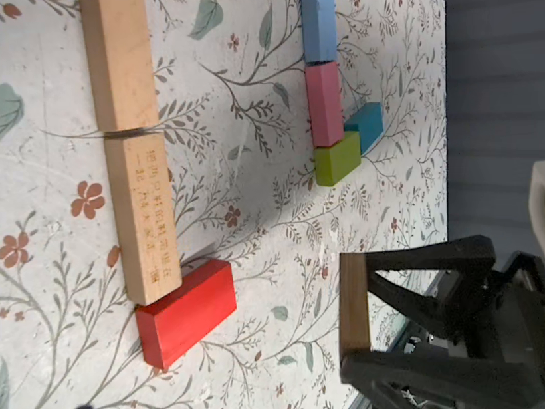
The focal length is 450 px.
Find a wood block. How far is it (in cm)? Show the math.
Position in the image: (135, 155)
Endpoints: (132, 136), (157, 299)
Apparent size = sqrt((157 - 132)^2 + (299 - 136)^2) = 165 px
Real size ≈ 7.4 cm
Distance from the camera = focal length * real size / apparent size = 450 * 7.4 / 165 = 20.2 cm
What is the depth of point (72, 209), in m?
0.19
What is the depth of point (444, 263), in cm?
23.9
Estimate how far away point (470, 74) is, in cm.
73.4
